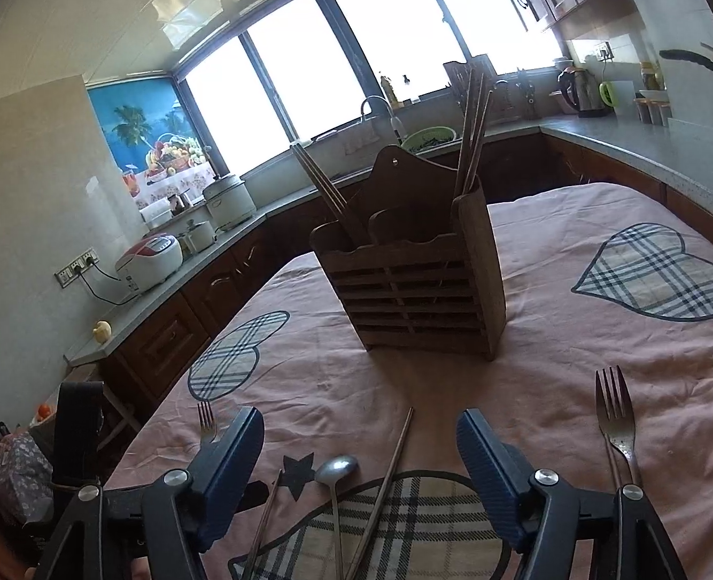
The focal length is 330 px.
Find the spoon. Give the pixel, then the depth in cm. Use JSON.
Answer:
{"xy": [338, 468], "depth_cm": 22.2}

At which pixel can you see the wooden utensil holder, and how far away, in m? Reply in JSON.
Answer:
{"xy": [416, 289], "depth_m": 0.270}

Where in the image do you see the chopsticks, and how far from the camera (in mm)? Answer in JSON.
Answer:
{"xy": [258, 534], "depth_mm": 191}

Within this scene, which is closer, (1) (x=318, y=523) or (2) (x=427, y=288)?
(1) (x=318, y=523)

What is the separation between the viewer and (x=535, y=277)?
1.099 ft

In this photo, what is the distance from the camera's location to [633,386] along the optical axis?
16.6cm

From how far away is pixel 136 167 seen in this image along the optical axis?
1700 millimetres

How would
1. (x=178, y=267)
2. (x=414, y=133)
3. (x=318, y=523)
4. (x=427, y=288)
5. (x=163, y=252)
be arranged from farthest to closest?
(x=414, y=133)
(x=178, y=267)
(x=163, y=252)
(x=427, y=288)
(x=318, y=523)

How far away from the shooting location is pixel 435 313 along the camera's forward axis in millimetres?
277

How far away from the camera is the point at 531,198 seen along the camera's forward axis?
557mm

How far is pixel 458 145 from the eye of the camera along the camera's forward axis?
126.4cm

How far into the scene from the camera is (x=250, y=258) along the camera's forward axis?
156.2 cm

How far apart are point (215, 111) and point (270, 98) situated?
1.753 feet

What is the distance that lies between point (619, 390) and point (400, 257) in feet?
0.65

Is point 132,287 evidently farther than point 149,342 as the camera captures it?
Yes

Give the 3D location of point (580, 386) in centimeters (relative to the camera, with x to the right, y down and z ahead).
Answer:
(16.6, 6.6, 19.4)

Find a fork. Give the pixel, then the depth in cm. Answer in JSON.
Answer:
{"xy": [616, 423], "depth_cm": 15.3}

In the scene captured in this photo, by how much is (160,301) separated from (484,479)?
1244 mm

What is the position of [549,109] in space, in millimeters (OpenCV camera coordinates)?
(1019, -999, 1354)

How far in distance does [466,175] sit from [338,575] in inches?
12.05

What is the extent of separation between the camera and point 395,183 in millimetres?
294
